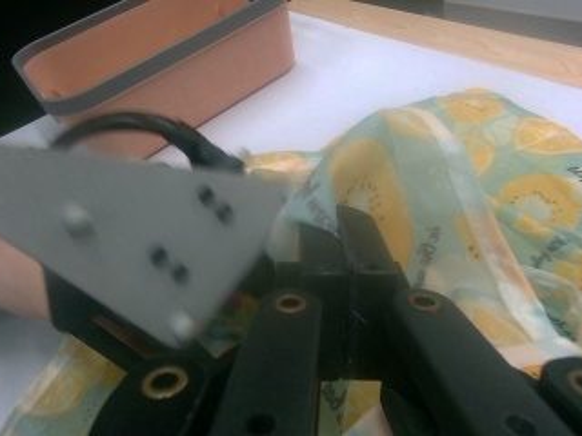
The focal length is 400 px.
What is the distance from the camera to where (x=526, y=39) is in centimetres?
41.0

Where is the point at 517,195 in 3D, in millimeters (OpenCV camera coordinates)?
(130, -13, 224)

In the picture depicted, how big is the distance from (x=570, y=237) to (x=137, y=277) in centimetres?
20.6

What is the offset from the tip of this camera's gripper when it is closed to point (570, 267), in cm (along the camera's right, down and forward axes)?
(12.6, 1.8, 7.8)

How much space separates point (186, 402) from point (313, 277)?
3.5 cm

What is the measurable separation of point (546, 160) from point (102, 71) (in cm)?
48.4

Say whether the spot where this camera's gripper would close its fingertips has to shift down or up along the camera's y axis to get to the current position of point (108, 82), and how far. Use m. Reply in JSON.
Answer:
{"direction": "up", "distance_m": 0.116}

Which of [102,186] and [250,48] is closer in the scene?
[102,186]

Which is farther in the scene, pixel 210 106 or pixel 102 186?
pixel 210 106

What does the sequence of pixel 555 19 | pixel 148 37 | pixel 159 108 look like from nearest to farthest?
pixel 159 108
pixel 148 37
pixel 555 19

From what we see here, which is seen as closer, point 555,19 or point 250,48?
point 250,48

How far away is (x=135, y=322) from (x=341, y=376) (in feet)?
0.165

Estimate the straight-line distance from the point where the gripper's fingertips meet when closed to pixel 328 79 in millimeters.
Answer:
340

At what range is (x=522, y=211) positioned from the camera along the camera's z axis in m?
0.217

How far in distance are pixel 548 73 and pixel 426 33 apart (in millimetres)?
150

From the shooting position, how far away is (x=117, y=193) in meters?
0.098

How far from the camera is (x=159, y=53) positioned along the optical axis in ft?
1.101

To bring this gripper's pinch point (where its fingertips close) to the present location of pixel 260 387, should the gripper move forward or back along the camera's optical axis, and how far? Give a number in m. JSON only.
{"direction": "back", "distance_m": 0.059}

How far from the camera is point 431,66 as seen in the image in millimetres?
391

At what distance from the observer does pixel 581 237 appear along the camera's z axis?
0.195m

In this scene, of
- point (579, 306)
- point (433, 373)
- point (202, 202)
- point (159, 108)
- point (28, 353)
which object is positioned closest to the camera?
point (433, 373)

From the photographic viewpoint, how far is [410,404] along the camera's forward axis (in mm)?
65

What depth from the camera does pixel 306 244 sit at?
0.304 feet

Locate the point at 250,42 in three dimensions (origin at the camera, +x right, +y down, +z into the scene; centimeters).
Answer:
(-4.0, -17.1, 38.5)

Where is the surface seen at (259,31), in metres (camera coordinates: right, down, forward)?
(-0.031, -0.182, 0.385)

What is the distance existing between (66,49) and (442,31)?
43.3 centimetres

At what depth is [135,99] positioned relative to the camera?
34.4cm
